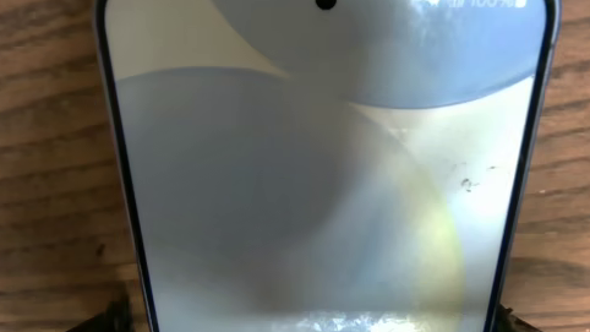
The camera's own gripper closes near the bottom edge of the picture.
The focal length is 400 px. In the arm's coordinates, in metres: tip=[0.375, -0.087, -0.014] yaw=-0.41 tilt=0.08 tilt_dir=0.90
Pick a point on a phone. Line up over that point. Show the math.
Phone: pixel (324, 91)
Spot straight below the gripper: (307, 330)
Gap right in the picture ≈ 0.003 m
Gap up in the picture ≈ 0.057 m
Picture right, in the arm's axes = (cos(yaw), sin(yaw)) = (cos(-0.41), sin(-0.41)) = (0.917, -0.399)
Picture up, in the arm's axes = (-sin(yaw), cos(yaw)) = (0.399, 0.917)
Move = gap right · picture right + gap up · picture up = 0.003 · (0.917, -0.399) + 0.057 · (0.399, 0.917) = (0.025, 0.051) m
New position = tip + move = (0.375, -0.087) + (0.025, 0.051) = (0.400, -0.036) m
Distance to move = √(0.025² + 0.051²) = 0.057 m
Lined up already (within 0.02 m)? 0.057 ≥ 0.02, so no
